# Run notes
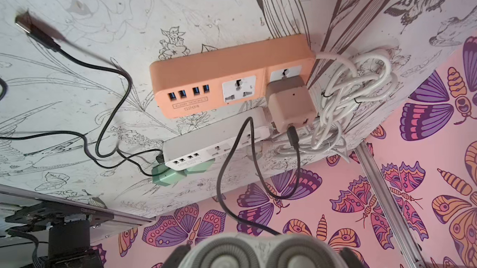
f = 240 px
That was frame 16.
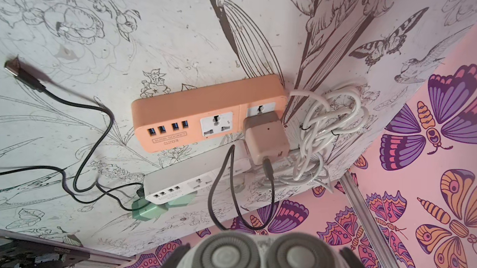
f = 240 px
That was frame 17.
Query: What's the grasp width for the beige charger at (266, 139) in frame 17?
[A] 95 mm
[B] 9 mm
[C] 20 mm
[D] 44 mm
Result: D
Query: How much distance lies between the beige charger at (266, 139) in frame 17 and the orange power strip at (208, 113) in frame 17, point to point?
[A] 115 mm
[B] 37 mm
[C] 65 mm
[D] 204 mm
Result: C
